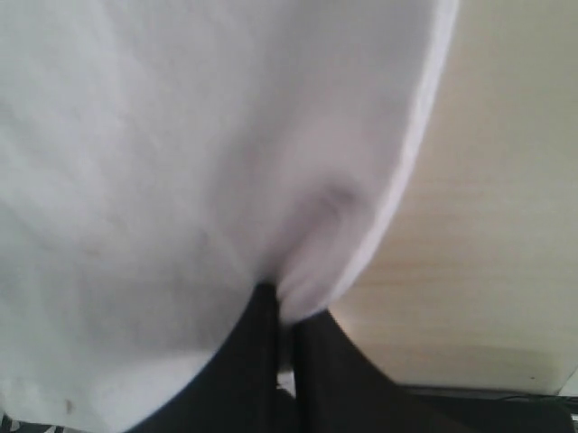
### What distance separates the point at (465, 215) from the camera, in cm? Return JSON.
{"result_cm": 10}

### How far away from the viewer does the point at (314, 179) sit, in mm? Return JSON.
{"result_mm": 94}

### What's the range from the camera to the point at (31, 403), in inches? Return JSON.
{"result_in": 6}

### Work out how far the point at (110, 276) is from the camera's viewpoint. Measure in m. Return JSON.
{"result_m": 0.12}

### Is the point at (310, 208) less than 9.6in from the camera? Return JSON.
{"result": true}

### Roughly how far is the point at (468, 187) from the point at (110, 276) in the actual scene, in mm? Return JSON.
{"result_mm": 91}

